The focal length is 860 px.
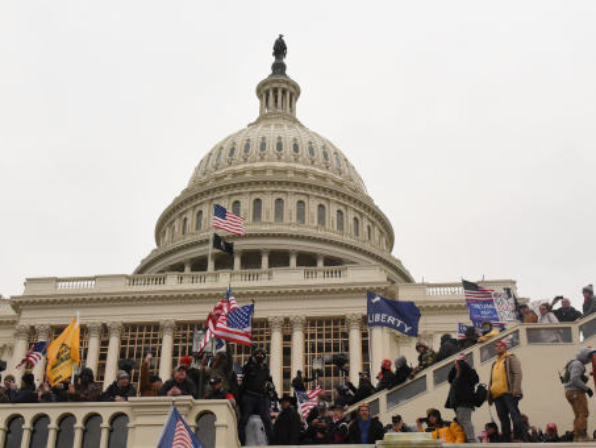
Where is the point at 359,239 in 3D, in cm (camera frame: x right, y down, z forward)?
(533, 131, 7458)

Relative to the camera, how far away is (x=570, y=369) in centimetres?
1589

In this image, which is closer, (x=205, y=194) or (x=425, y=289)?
(x=425, y=289)

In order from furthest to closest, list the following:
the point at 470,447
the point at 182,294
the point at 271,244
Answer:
the point at 271,244
the point at 182,294
the point at 470,447

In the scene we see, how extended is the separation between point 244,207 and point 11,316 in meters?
26.3

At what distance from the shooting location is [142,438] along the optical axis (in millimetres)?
14564

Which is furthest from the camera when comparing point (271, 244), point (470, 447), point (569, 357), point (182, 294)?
point (271, 244)

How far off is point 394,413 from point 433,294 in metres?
27.4

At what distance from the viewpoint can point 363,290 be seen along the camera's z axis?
47596 millimetres

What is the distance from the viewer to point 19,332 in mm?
48434

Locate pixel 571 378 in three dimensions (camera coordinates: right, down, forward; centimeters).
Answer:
(493, 279, 1576)

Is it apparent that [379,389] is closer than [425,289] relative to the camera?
Yes

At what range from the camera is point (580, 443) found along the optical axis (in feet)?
46.0

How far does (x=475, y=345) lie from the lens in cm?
2304

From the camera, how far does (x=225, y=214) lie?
145 ft

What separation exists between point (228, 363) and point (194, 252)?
176 ft

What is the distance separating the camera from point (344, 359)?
2587 cm

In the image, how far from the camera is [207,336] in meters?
25.2

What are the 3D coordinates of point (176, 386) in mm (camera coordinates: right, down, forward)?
(-2138, 2872, 15112)

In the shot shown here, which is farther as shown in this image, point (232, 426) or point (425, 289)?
point (425, 289)

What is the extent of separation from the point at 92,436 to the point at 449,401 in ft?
21.3

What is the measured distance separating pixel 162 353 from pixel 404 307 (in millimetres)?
20255

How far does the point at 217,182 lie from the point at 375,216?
14961mm
